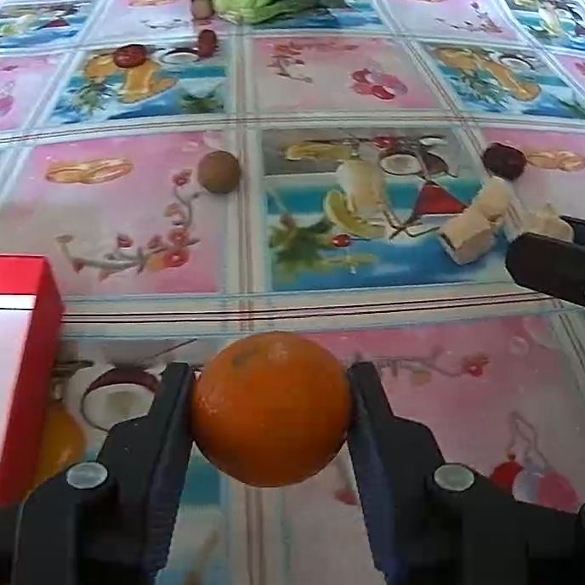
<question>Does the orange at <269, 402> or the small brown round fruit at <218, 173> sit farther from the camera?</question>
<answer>The small brown round fruit, it's more distant.</answer>
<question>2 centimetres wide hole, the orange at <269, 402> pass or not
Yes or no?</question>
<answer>No</answer>
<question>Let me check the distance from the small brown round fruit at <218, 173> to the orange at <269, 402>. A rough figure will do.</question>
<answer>That's roughly 18 centimetres.</answer>
